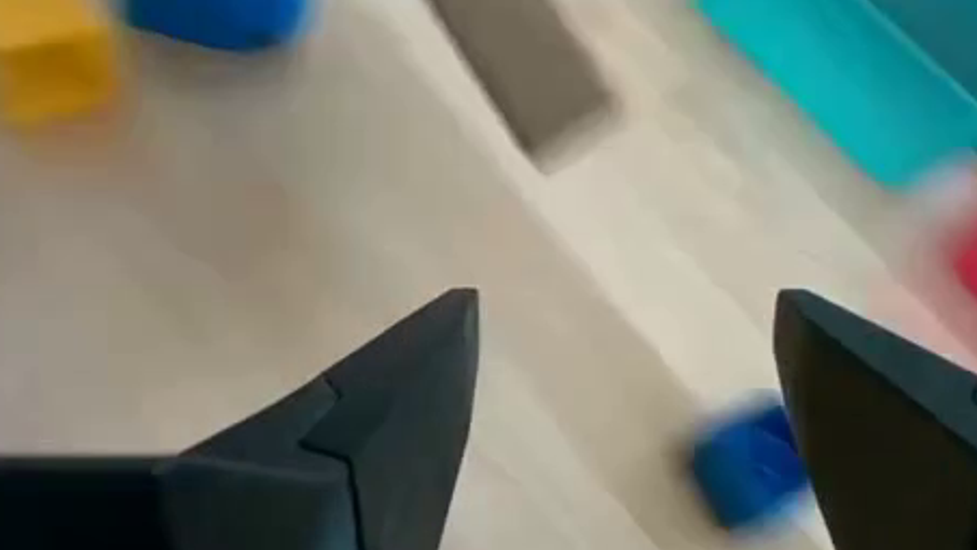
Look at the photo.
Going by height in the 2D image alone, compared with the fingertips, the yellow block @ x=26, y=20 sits higher.
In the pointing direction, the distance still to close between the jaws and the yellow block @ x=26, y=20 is 9.9 cm.
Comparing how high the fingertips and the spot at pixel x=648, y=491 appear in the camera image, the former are higher.
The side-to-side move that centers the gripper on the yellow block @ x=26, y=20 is 15.7 cm left.
